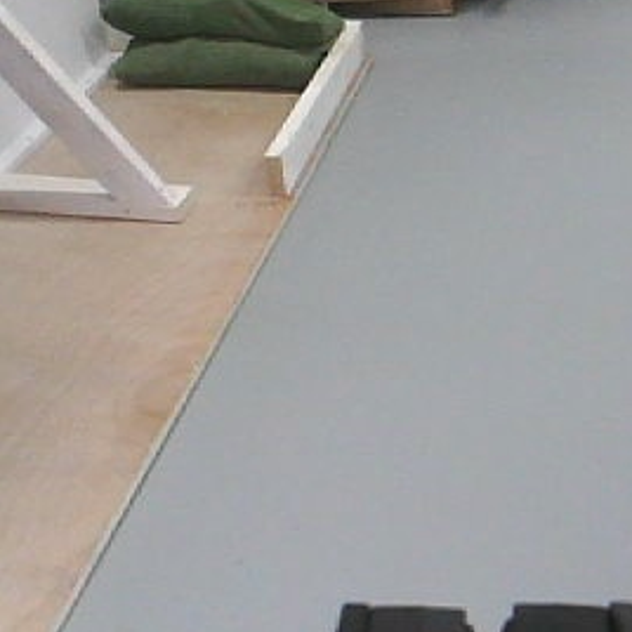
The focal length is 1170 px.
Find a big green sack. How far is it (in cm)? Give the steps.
Position in the image: (175, 5)
Edge pixels: (107, 4), (338, 18)
Size in pixels = √((338 − 107)² + (18 − 4)²) = 231 px
True size ≈ 47.6 cm
Depth = focal length × true size ÷ size in pixels = 1170 × 47.6 ÷ 231 = 241.1 cm
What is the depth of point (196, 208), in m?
2.047
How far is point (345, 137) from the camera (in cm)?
230.0
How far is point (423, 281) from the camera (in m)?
1.868
